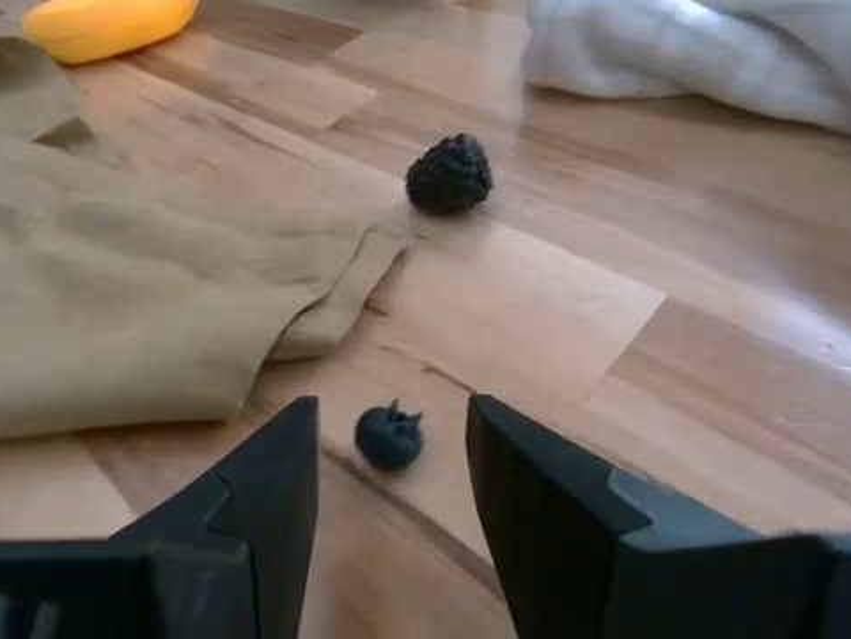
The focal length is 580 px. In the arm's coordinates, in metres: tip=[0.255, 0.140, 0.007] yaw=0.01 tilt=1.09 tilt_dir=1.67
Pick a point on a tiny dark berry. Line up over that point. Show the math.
Tiny dark berry: at (387, 435)
Spot straight below the gripper: (412, 471)
Offset right in the picture ≈ -0.005 m
Offset up in the picture ≈ 0.005 m
Picture right, in the arm's axes = (cos(yaw), sin(yaw)) = (cos(0.01), sin(0.01)) = (1.000, 0.010)
Picture up, in the arm's axes = (-sin(yaw), cos(yaw)) = (-0.010, 1.000)
Move = offset right × picture right + offset up × picture up = -0.005 × (1.000, 0.010) + 0.005 × (-0.010, 1.000) = (-0.005, 0.005) m
Target = tip + move = (0.255, 0.140) + (-0.005, 0.005) = (0.250, 0.145) m
Distance to move = √((-0.005)² + 0.005²) = 0.007 m
Already lined up (within 0.02 m)? 0.007 < 0.02, so yes
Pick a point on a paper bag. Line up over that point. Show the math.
Paper bag: at (34, 304)
Spot straight below the gripper: (412, 471)
Offset right in the picture ≈ -0.114 m
Offset up in the picture ≈ 0.064 m
Picture right, in the arm's axes = (cos(yaw), sin(yaw)) = (cos(0.01), sin(0.01)) = (1.000, 0.010)
Picture up, in the arm's axes = (-sin(yaw), cos(yaw)) = (-0.010, 1.000)
Move = offset right × picture right + offset up × picture up = -0.114 × (1.000, 0.010) + 0.064 × (-0.010, 1.000) = (-0.115, 0.063) m
Target = tip + move = (0.255, 0.140) + (-0.115, 0.063) = (0.140, 0.203) m
Distance to move = √((-0.115)² + 0.063²) = 0.131 m
Already lined up (within 0.02 m)? 0.131 ≥ 0.02, so no
